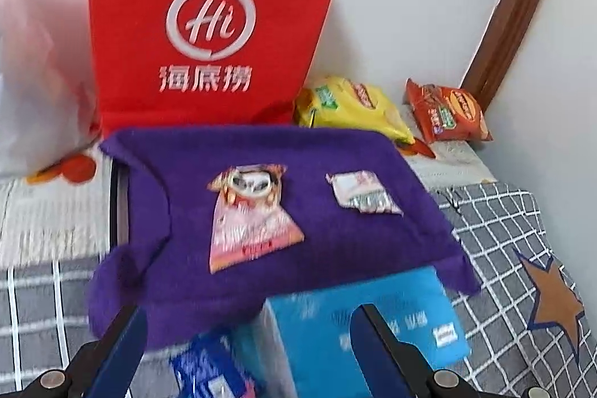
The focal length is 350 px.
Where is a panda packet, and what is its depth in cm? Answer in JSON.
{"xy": [250, 216], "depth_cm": 29.6}
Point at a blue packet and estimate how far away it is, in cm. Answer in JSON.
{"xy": [204, 381], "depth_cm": 22.4}
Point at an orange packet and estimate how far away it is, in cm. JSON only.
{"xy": [449, 111], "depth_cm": 51.8}
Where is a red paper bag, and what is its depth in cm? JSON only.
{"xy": [210, 17], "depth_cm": 28.5}
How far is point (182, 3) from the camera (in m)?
0.267
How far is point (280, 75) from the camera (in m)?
0.353
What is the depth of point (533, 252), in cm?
39.4
